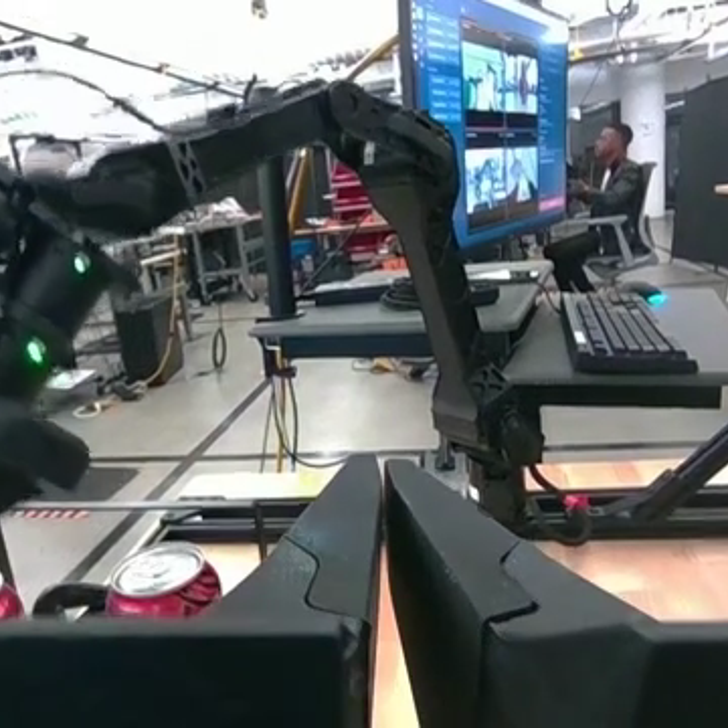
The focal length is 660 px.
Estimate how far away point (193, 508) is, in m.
0.771
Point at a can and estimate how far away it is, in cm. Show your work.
Position in the image: (164, 585)
Edges: (112, 580), (219, 580)
Apparent size = 219 − 112 = 107 px
Physical size ≈ 6.0 cm
Distance from the camera = focal length × physical size / apparent size = 660 × 6.0 / 107 = 37.0 cm
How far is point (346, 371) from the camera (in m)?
4.292
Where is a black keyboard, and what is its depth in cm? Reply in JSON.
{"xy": [619, 342], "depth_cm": 95.3}
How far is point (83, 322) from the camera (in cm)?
40.4
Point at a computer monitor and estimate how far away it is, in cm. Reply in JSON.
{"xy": [484, 47], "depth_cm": 102.5}
